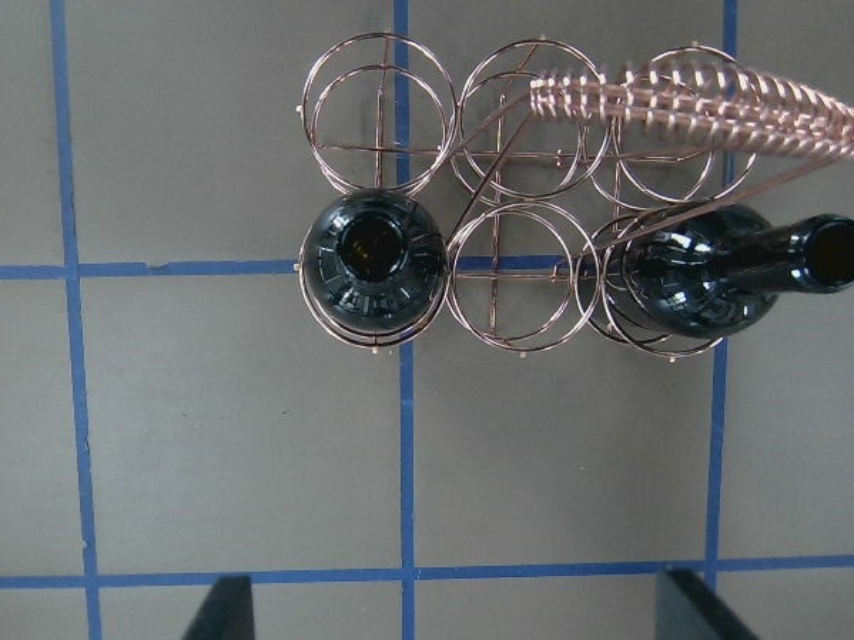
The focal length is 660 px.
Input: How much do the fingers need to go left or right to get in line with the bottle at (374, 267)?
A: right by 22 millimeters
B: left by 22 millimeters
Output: B: left by 22 millimeters
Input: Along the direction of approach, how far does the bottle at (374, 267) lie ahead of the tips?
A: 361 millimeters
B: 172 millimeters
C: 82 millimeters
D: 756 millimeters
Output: C: 82 millimeters
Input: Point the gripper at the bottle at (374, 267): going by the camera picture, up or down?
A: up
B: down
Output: A: up
